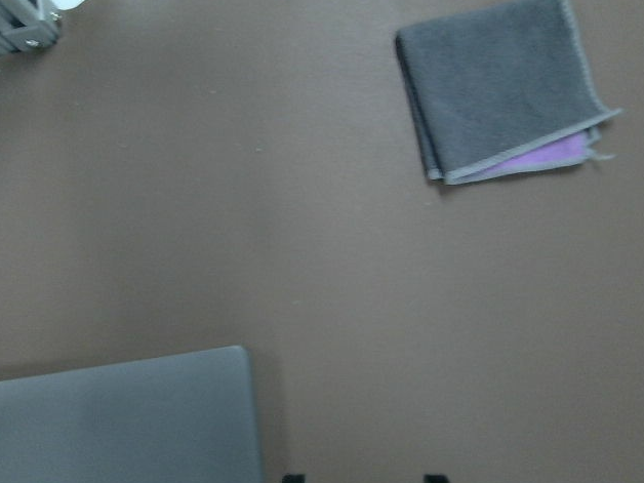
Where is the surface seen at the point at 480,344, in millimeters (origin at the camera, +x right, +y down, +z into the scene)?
(108, 70, 322)

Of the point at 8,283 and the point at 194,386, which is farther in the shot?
the point at 8,283

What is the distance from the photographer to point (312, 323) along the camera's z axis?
0.33 metres

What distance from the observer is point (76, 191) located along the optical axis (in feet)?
1.15

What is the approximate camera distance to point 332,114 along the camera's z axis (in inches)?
13.86

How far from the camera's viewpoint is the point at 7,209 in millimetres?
349

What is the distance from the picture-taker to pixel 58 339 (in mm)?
333

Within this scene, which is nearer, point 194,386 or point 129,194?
point 194,386

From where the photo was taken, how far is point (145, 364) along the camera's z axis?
12.59 inches

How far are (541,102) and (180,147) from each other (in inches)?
10.42

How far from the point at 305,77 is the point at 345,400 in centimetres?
23.6

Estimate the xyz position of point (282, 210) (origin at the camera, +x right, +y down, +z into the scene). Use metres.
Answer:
(-0.028, -0.022, 0.342)

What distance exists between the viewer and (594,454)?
309 mm

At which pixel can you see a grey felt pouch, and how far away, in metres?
(496, 83), 0.341 metres

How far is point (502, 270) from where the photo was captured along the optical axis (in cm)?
33.0

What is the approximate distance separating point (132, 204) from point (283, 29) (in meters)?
0.17

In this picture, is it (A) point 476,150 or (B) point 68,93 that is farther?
(B) point 68,93

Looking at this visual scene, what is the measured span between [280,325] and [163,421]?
0.10 metres
